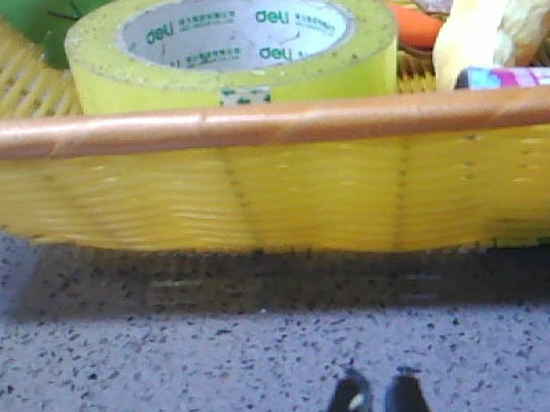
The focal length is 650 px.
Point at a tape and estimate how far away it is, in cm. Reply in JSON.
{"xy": [227, 41], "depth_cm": 26.6}
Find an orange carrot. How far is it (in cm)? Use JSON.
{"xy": [419, 28], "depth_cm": 30.8}
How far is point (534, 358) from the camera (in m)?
0.177
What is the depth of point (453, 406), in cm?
16.5
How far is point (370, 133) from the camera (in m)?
0.144
